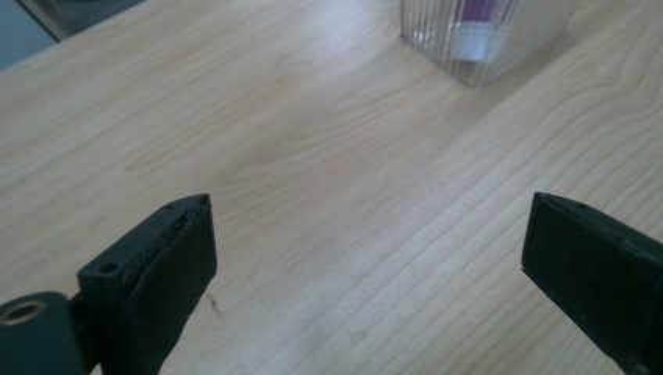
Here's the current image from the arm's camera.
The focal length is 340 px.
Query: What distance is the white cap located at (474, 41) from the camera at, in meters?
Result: 0.213 m
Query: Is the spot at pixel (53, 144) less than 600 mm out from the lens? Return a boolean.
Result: True
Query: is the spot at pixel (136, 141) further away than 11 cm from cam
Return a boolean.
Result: True
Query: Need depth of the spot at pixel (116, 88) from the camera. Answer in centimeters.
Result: 27.6 cm
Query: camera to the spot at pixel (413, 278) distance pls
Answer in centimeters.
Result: 17.9 cm
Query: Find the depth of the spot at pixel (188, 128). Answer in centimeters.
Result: 24.7 cm
